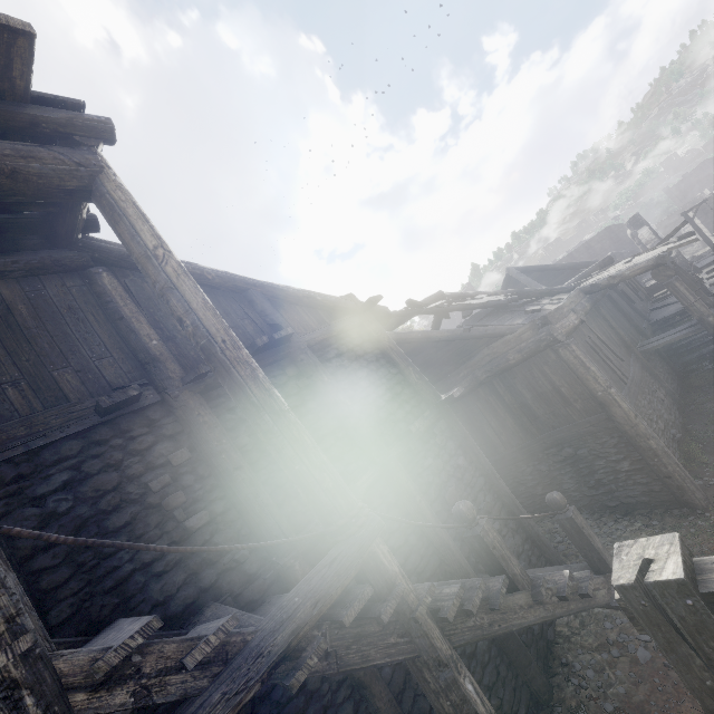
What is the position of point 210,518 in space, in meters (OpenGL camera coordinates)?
(-1.97, -2.17, -4.80)

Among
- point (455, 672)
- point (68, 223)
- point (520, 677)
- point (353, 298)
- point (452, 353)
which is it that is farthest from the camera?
point (452, 353)

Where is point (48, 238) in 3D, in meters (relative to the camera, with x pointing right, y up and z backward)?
(-4.65, 1.79, -5.38)

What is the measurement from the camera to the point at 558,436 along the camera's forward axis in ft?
32.2

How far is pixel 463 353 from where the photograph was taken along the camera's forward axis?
11266mm

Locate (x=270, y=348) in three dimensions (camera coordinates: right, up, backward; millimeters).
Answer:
(-1618, 157, -6680)

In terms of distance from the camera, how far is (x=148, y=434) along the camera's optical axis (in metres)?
4.91

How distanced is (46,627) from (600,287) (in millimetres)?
15368

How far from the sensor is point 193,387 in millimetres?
5480

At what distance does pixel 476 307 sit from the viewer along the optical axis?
37.1 feet

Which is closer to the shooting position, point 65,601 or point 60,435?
point 65,601

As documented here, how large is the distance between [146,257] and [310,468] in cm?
282

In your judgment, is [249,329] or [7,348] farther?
[249,329]

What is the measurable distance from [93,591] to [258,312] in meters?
4.81

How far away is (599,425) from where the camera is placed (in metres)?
9.05

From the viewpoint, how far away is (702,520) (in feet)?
25.2

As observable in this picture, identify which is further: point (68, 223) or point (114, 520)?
point (68, 223)

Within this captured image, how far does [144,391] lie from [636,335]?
16.2m

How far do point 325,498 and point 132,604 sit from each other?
103 inches

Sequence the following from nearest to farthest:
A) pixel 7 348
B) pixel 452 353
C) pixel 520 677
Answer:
1. pixel 7 348
2. pixel 520 677
3. pixel 452 353

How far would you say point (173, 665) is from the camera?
2.28 m

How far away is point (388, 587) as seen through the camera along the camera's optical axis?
3.29 metres

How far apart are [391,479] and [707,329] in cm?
1157
